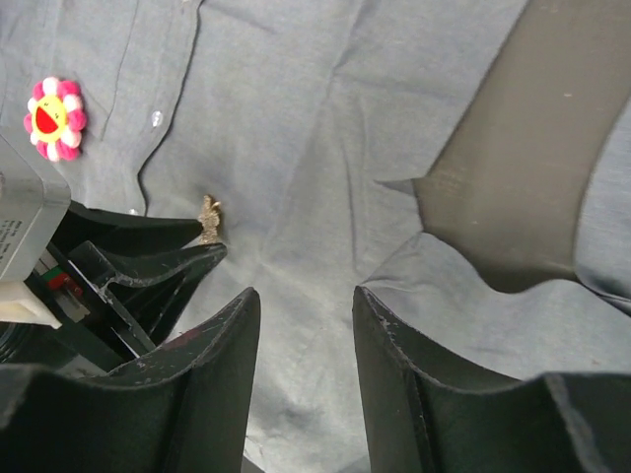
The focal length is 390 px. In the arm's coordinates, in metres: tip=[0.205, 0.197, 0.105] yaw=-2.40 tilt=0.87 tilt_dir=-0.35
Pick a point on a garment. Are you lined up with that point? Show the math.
Garment: at (301, 112)
Spot straight below the gripper: (378, 258)
Offset right in the image ~ -0.051 m
Offset up in the image ~ 0.086 m
Image right, in the arm's axes = (cos(yaw), sin(yaw)) = (cos(-2.40), sin(-2.40)) = (-0.737, -0.675)
Image up, in the arm's axes = (-sin(yaw), cos(yaw)) = (0.675, -0.737)
Move = offset right * image right + offset up * image up = -0.051 * (-0.737, -0.675) + 0.086 * (0.675, -0.737) = (0.096, -0.029) m
Target = tip + move = (0.205, 0.197) + (0.096, -0.029) = (0.301, 0.168) m
Length of the move = sqrt(0.096**2 + (-0.029)**2) = 0.100 m
Lined up (within 0.02 m)? 0.100 >= 0.02, so no
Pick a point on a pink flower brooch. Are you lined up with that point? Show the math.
Pink flower brooch: at (55, 120)
Spot straight below the gripper: (378, 258)
Offset right in the image ~ -0.280 m
Offset up in the image ~ 0.096 m
Image right, in the arm's axes = (cos(yaw), sin(yaw)) = (cos(-2.40), sin(-2.40)) = (-0.737, -0.675)
Image up, in the arm's axes = (-sin(yaw), cos(yaw)) = (0.675, -0.737)
Move = offset right * image right + offset up * image up = -0.280 * (-0.737, -0.675) + 0.096 * (0.675, -0.737) = (0.271, 0.118) m
Target = tip + move = (0.205, 0.197) + (0.271, 0.118) = (0.476, 0.315) m
Length of the move = sqrt(0.271**2 + 0.118**2) = 0.296 m
Lined up (within 0.02 m)? 0.296 >= 0.02, so no
